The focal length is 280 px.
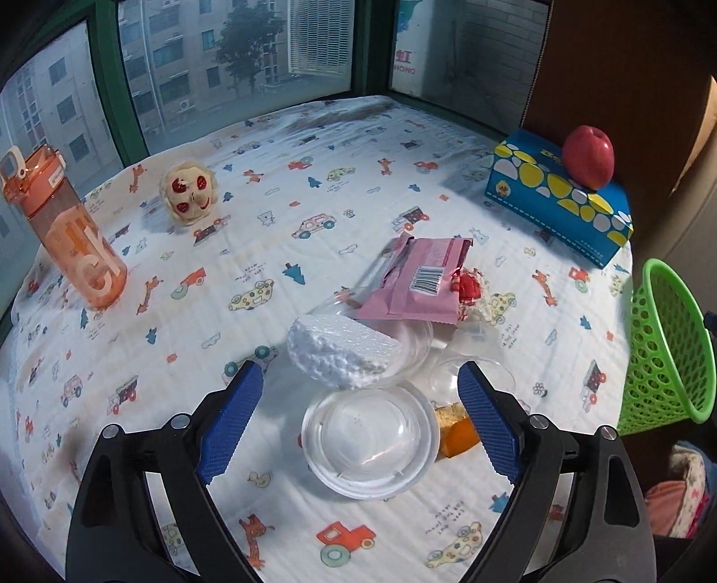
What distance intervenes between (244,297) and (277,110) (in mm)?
518

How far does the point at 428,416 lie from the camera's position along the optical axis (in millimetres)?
182

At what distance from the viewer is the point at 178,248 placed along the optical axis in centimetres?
28.8

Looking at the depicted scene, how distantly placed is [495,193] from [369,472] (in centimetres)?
37.6

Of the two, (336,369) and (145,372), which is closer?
(336,369)

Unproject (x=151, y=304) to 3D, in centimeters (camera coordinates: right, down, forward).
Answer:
(-23.0, 1.6, 23.9)

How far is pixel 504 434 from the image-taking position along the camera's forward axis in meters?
0.069

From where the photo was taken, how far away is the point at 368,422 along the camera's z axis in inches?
6.73

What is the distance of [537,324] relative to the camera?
240 millimetres

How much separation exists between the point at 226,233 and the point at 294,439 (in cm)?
24.6

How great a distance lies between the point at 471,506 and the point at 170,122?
2.239 ft

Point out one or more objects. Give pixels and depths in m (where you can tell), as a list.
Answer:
- orange food scrap (457, 433): 0.166 m
- clear plastic lid (370, 442)
- pink wrapper (417, 283): 0.209 m
- orange bottle (67, 229)
- red apple (588, 155)
- crumpled red-and-white wrapper (471, 289): 0.208 m

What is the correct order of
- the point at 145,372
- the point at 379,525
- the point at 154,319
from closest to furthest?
1. the point at 379,525
2. the point at 145,372
3. the point at 154,319

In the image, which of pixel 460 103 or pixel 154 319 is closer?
pixel 154 319

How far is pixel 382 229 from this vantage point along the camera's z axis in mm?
311

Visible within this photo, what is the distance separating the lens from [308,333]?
0.154 m

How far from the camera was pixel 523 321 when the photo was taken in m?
0.242

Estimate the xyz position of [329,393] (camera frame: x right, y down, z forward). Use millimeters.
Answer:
(-22, 75, 188)
